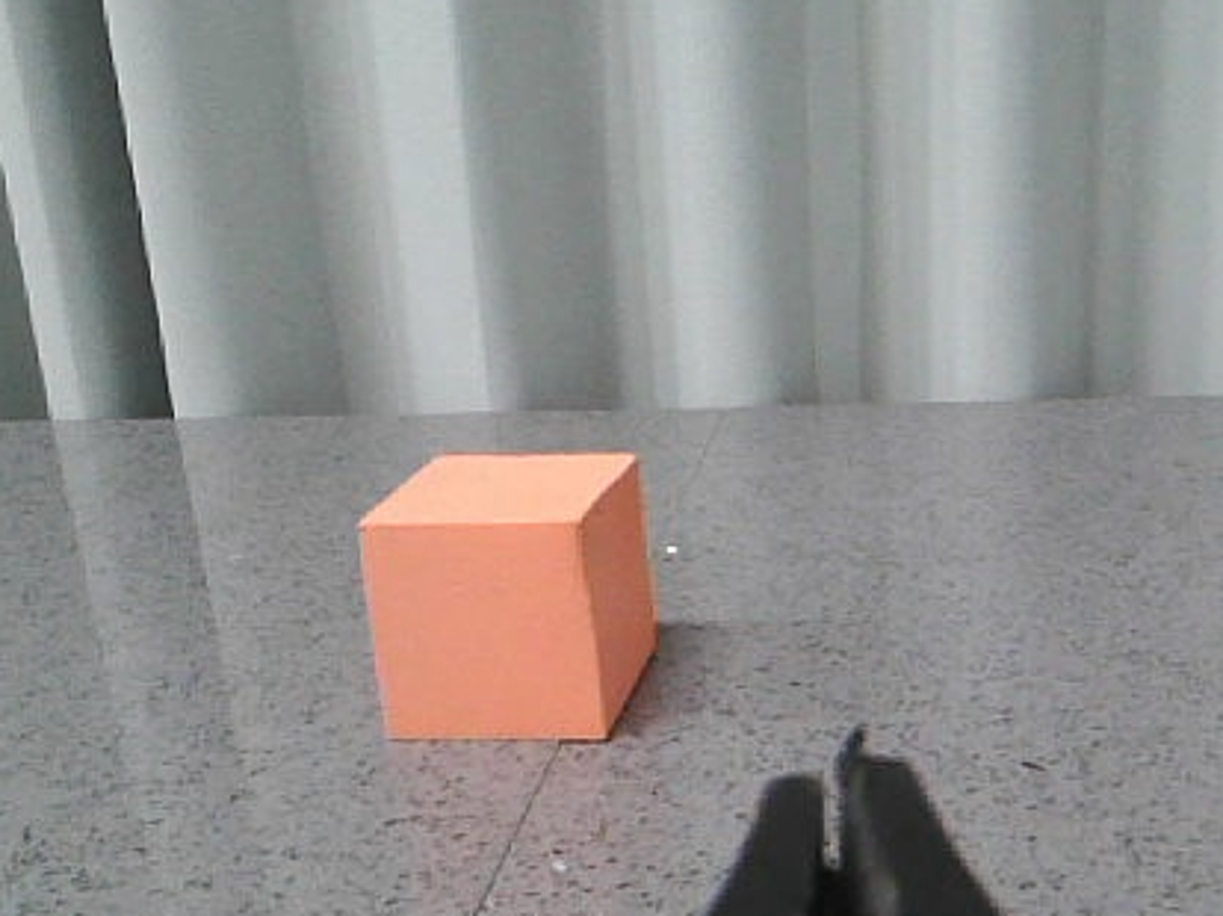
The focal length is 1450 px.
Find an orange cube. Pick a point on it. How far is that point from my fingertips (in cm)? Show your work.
Where the fingertips would meet: pixel (852, 876), depth ≈ 11.7 cm
Orange cube: pixel (500, 598), depth ≈ 38.0 cm
Ahead = object depth − fingertip depth = 38.0 − 11.7 = 26.3 cm
Right of the fingertips ≈ -8.5 cm
Down from the fingertips ≈ 0.0 cm
Distance = √(ahead² + right² + down²) = √(26.3² + (-8.5)² + 0.0²) = 27.6 cm
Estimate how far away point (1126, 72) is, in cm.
67.2
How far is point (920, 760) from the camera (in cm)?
37.0
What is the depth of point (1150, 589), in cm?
47.1
